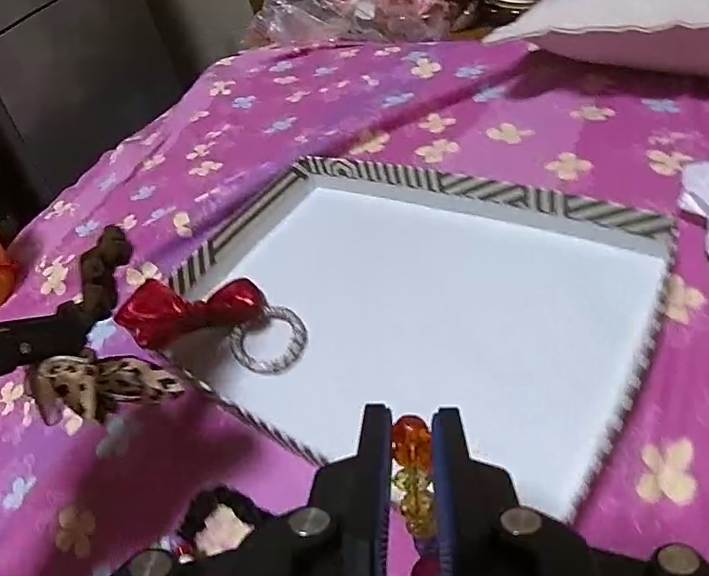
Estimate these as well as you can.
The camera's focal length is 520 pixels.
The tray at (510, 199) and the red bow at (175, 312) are twenty-five centimetres apart.
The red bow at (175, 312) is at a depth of thirty-five centimetres.
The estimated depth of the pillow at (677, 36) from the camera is thirty-seven centimetres.
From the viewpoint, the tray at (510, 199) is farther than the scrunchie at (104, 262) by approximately ten centimetres.
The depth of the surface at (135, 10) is one hundred twenty-six centimetres.
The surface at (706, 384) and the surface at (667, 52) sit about thirty-six centimetres from each other.
